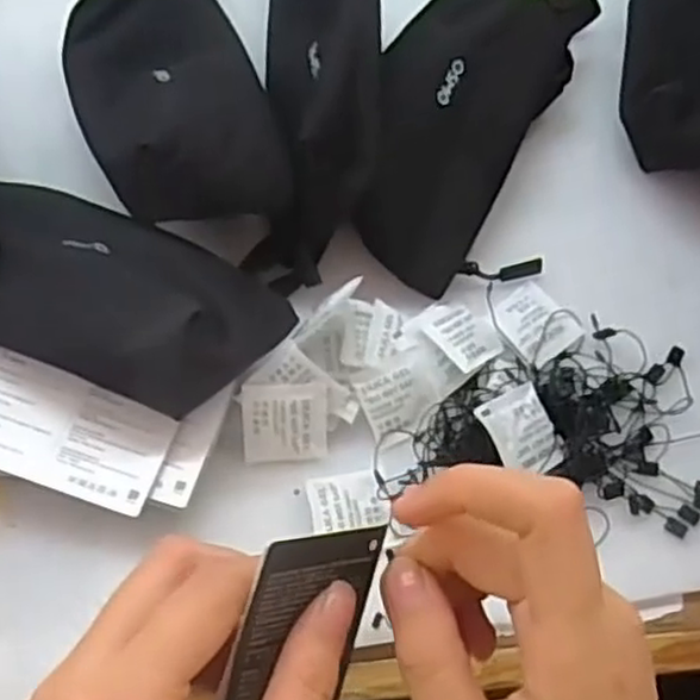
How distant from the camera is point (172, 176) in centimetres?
41.4

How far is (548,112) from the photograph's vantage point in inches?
20.88

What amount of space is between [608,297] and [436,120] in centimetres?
13.2

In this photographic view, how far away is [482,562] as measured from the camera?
23.1 centimetres

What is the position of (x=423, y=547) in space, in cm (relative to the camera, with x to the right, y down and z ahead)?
(2.0, 5.4, 23.8)

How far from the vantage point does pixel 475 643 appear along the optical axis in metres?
0.249

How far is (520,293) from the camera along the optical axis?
0.471 m

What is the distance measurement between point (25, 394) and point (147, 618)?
8.65 inches

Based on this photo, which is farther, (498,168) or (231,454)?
(498,168)

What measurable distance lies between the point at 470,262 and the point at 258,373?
13.8cm

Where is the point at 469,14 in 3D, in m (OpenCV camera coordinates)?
(0.063, -0.178, 0.480)

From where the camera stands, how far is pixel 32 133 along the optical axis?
19.68 inches

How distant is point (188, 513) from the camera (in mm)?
400

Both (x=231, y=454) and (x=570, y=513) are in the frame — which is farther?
(x=231, y=454)

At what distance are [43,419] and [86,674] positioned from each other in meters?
0.215

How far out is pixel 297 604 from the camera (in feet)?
0.756

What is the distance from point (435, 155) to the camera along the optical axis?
455mm

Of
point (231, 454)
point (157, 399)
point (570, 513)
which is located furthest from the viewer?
point (231, 454)

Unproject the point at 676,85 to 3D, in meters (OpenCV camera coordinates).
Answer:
(0.178, -0.144, 0.493)

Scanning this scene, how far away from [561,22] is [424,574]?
15.15 inches

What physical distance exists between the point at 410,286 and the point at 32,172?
220 mm

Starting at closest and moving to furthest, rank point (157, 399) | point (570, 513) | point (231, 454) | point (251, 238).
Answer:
point (570, 513) < point (157, 399) < point (231, 454) < point (251, 238)

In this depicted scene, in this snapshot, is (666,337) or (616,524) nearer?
(616,524)
